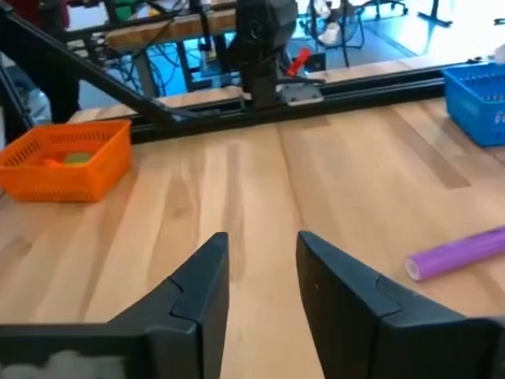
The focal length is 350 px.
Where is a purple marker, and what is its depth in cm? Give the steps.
Position in the image: (477, 247)
Opposite edges: (476, 234), (485, 258)
Apparent size = √((485 − 476)² + (258 − 234)²) = 26 px
True size ≈ 1.8 cm
Depth = focal length × true size ÷ apparent size = 350 × 1.8 ÷ 26 = 24.2 cm
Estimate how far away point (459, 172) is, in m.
0.349
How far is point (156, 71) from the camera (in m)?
1.617
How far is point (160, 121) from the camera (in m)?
0.507
